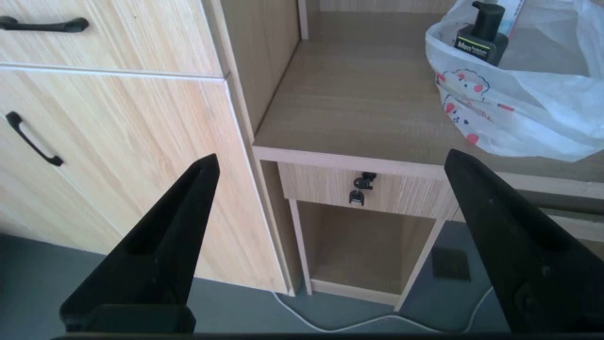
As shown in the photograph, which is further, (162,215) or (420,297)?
(420,297)

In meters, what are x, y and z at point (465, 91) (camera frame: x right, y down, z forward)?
(0.221, -0.120, 0.424)

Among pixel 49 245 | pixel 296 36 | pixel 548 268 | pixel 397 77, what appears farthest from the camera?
pixel 49 245

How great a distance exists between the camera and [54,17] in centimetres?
35.6

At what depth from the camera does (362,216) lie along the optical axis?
39.50 inches

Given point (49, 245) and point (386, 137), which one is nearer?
point (386, 137)

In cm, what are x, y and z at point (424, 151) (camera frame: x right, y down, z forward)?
(16.5, -3.7, 42.8)

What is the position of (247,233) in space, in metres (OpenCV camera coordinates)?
(-0.121, 0.120, 0.669)

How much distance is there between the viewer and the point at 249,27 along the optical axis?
0.397 m

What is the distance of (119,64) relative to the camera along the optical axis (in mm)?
388

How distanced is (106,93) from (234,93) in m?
0.191

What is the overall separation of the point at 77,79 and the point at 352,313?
89.4 centimetres

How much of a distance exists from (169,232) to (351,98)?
0.455m

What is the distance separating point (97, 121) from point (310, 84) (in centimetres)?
34.8

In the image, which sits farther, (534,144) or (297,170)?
(297,170)

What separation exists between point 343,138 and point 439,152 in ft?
0.437

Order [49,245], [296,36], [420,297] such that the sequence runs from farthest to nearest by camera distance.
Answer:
[49,245]
[420,297]
[296,36]

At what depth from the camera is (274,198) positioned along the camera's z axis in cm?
59.1

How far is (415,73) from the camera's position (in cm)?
54.2

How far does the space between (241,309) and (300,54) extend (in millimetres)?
760

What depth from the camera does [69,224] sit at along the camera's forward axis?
2.818ft

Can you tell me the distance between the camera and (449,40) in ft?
1.476

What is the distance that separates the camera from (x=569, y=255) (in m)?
0.080
